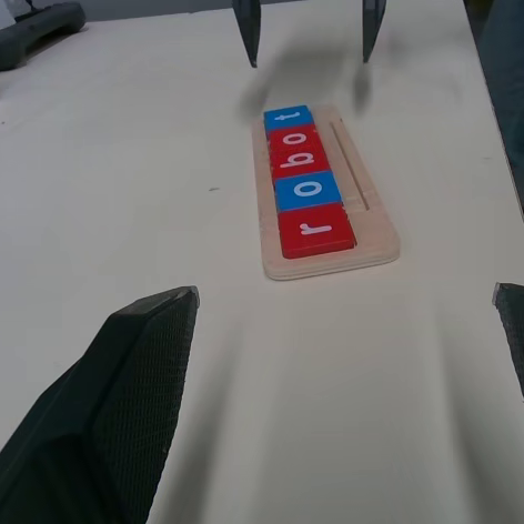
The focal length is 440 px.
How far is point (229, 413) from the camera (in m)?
0.151
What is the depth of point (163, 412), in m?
0.081
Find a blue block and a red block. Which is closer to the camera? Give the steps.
Blue block: pixel (312, 190), depth: about 22.9 cm
Red block: pixel (316, 230), depth: about 20.6 cm
Depths: 20.6 < 22.9
Closer: red block
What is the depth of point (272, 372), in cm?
16.2
